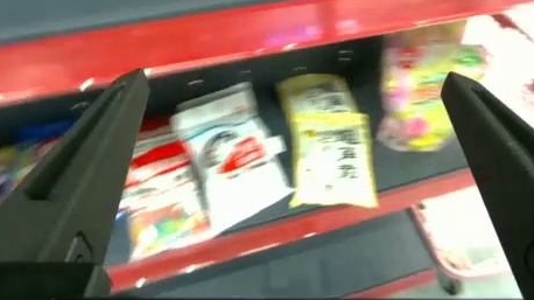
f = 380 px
Q1. How far is the snack bags from where the picture was taken, in inches?
A1. 27 inches

Q2. Not the length, the width: how wide is the snack bags, in inches?
A2. 5 inches

